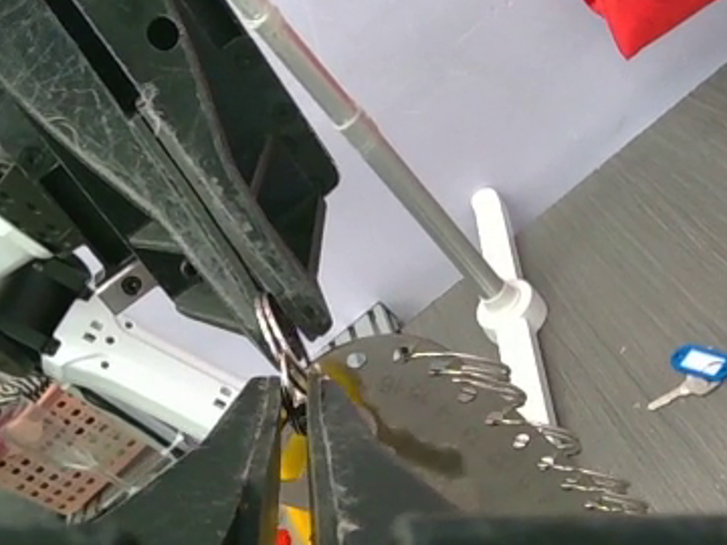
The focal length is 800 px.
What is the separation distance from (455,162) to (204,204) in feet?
2.29

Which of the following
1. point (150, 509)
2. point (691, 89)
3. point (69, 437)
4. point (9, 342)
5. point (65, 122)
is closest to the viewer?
point (150, 509)

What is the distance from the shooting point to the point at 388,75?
0.79 meters

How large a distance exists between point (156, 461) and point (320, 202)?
87.0cm

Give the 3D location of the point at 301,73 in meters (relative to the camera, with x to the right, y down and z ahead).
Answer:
(-0.046, -0.145, 0.583)

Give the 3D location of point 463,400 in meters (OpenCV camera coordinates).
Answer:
(0.021, 0.027, 0.168)

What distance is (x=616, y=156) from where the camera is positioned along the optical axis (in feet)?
2.61

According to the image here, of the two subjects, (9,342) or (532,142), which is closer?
(9,342)

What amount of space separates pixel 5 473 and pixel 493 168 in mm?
751

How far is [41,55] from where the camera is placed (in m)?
0.18

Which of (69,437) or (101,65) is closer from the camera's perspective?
(101,65)

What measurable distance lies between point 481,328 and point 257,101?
0.58 meters

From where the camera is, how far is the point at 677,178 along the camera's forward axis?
719 mm

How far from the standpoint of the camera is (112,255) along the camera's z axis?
0.753 feet

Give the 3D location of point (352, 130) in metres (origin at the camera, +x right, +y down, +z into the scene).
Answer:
(-0.009, -0.108, 0.608)

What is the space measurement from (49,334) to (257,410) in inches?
18.38

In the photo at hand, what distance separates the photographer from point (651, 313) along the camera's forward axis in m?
0.64

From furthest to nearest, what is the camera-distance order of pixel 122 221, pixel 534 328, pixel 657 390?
pixel 534 328
pixel 657 390
pixel 122 221

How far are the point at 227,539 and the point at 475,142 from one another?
0.79 meters

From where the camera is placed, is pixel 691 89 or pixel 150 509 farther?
pixel 691 89

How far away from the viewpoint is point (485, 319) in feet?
2.38

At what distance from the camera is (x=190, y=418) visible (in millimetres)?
565

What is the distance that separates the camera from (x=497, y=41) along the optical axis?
789 mm
